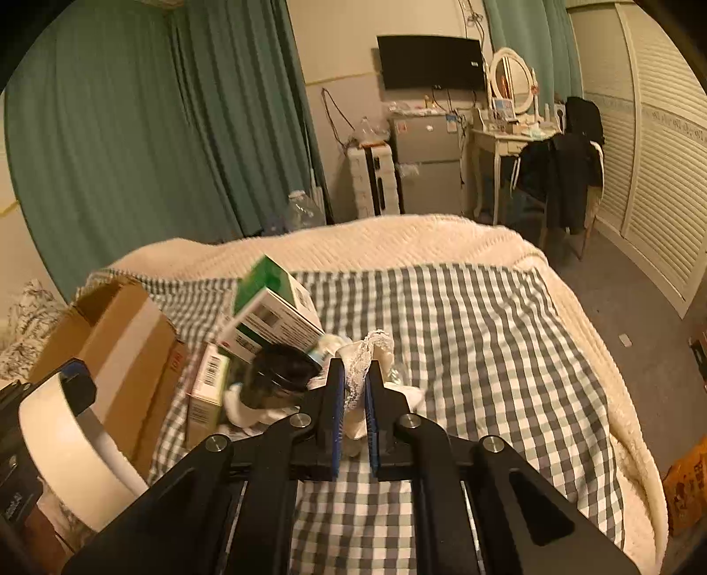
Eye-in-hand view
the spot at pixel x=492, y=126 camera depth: 137.8 centimeters
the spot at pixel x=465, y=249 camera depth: 39.5 centimeters
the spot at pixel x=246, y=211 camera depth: 211.8 centimeters
